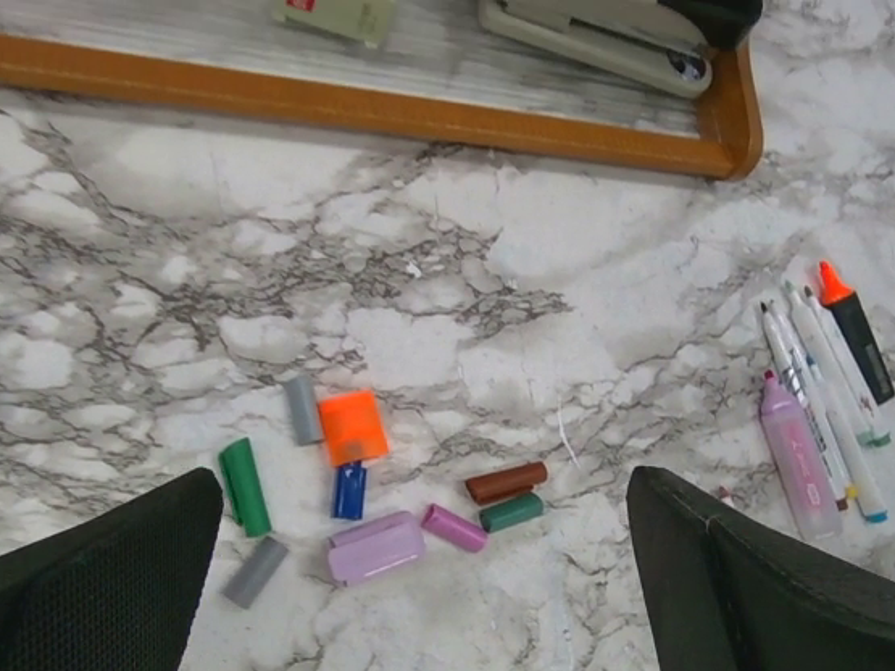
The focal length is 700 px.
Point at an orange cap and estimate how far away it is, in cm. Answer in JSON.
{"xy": [349, 415], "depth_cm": 31.6}
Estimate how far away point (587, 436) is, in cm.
37.4
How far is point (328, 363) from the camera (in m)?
0.331
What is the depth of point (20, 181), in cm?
29.7
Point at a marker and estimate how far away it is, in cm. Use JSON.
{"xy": [837, 294], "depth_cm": 44.7}
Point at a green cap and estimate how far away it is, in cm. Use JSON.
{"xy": [236, 458], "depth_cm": 29.8}
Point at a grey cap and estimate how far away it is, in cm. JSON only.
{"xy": [253, 573], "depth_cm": 29.3}
